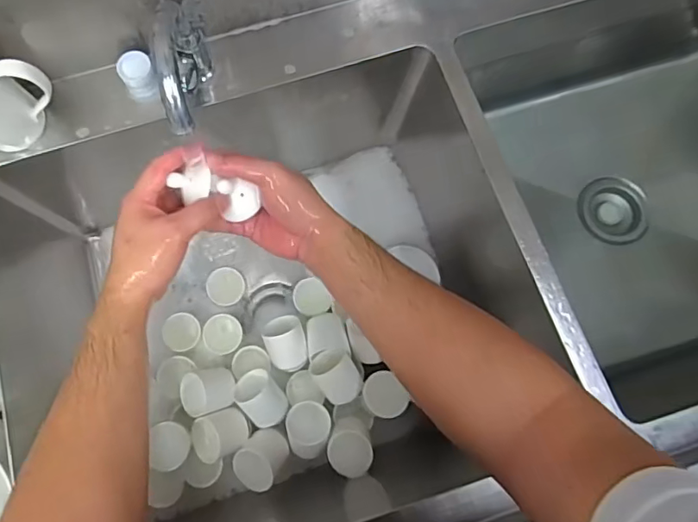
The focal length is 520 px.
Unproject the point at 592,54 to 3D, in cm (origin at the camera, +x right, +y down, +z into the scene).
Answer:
(49.1, -42.7, 109.7)

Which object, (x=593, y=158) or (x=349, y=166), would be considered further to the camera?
(x=593, y=158)

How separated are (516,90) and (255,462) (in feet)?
3.22

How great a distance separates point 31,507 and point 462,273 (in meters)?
0.67

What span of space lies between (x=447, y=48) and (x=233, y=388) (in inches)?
23.02

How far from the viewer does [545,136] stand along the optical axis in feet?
4.12

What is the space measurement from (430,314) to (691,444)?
38.9 cm

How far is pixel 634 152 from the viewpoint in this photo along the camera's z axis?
112.9cm

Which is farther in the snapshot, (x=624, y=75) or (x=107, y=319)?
(x=624, y=75)

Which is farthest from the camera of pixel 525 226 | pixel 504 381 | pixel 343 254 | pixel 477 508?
pixel 525 226

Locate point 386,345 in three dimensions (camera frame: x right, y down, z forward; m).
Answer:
(0.028, 0.068, 0.437)

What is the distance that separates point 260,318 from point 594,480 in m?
0.70

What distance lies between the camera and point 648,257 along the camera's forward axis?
113.6cm

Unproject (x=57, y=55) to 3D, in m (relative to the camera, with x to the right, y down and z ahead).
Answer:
(-0.373, -0.262, 0.602)

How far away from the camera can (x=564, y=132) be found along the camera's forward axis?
122.4 centimetres

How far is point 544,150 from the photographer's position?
1.27 m

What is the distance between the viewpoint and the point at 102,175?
0.87 meters

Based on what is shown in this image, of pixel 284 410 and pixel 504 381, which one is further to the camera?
pixel 284 410

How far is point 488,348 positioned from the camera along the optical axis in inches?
15.78

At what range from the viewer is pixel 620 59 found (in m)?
1.07

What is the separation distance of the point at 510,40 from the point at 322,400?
0.89 m

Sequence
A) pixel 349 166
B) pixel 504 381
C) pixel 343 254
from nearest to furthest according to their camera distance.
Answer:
pixel 504 381
pixel 343 254
pixel 349 166

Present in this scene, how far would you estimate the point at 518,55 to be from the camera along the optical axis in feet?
3.90
